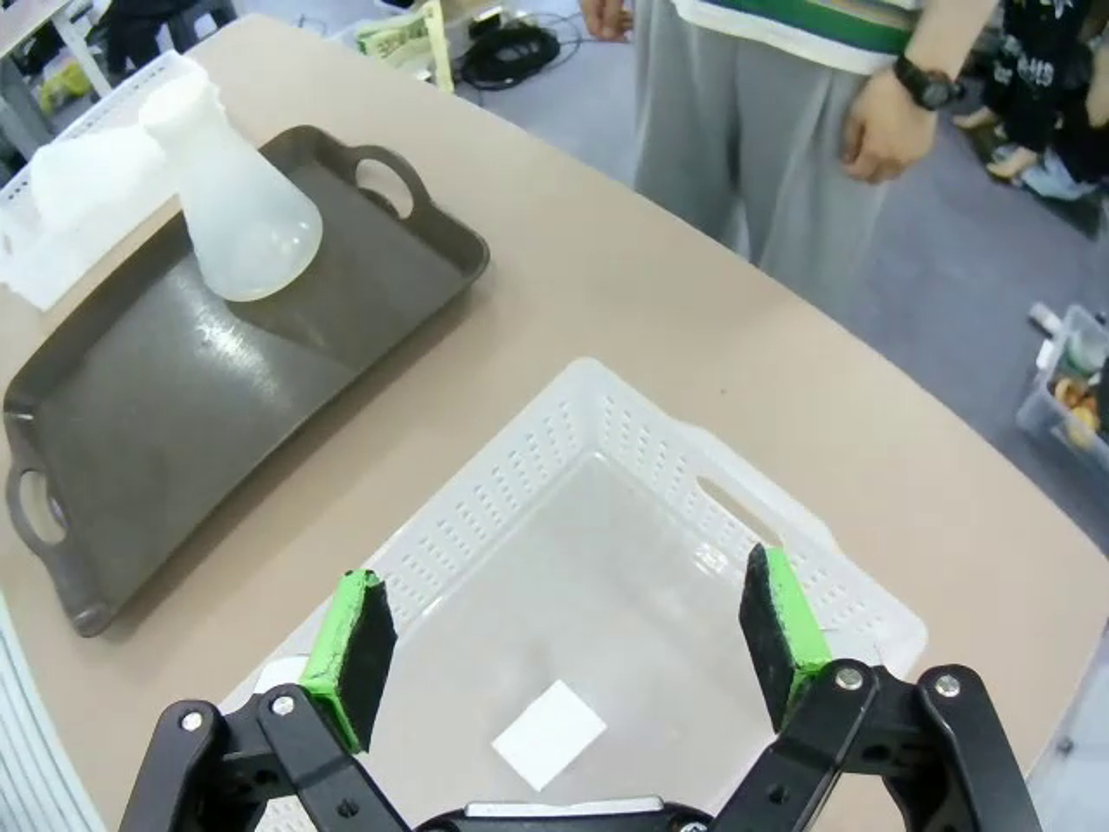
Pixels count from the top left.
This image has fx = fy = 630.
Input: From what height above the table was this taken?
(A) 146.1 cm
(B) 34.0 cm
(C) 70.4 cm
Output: B
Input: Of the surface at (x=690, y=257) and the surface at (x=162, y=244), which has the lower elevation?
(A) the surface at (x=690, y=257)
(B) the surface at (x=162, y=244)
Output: A
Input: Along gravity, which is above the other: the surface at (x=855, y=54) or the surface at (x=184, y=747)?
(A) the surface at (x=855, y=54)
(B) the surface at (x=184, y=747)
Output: B
